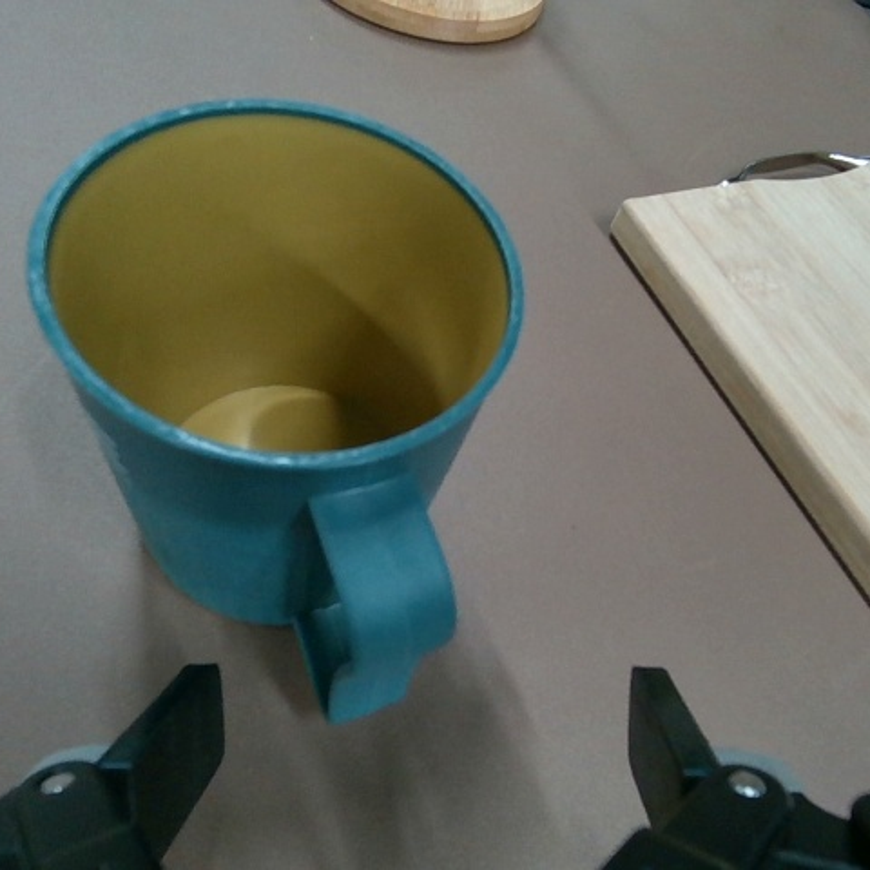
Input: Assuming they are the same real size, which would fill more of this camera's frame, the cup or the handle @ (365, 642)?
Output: the handle
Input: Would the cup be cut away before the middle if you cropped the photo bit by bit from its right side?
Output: no
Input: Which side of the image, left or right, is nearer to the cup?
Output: left
